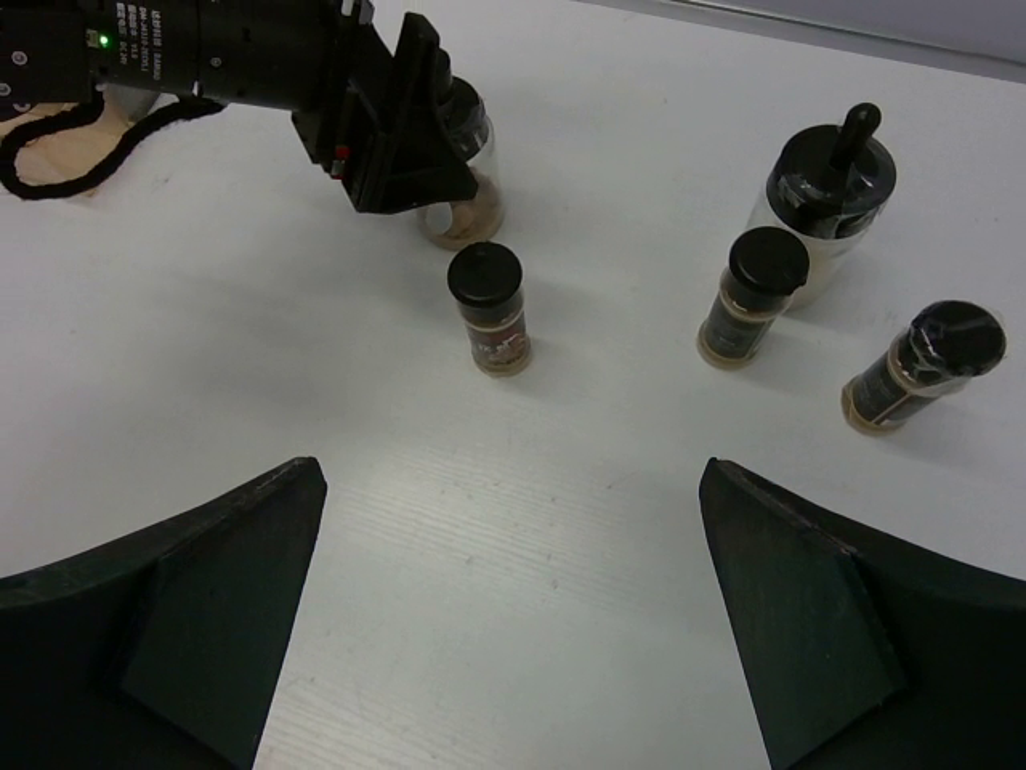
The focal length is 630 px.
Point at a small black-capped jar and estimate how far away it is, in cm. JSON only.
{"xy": [767, 268], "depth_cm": 32.4}
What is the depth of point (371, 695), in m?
0.360
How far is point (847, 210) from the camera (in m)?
0.330
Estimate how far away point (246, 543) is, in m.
0.108
